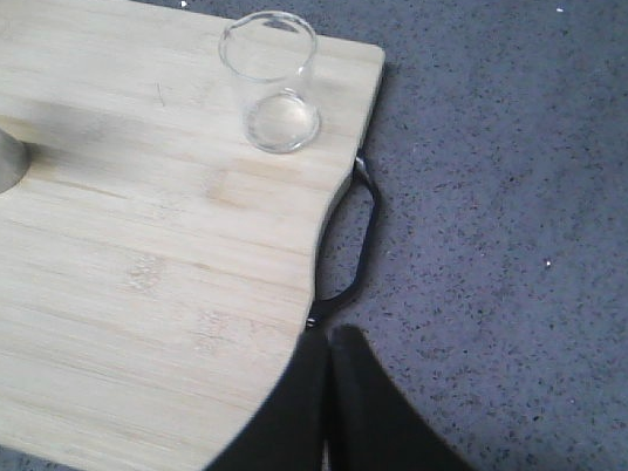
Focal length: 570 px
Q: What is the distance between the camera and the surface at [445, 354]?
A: Roughly 0.280 meters
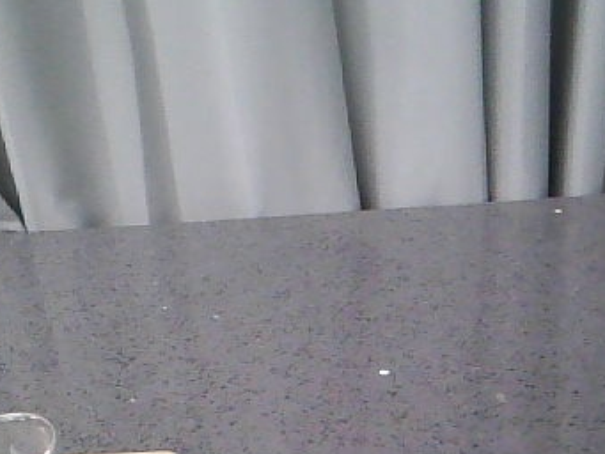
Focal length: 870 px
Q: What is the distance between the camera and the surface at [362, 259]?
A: Roughly 0.666 meters
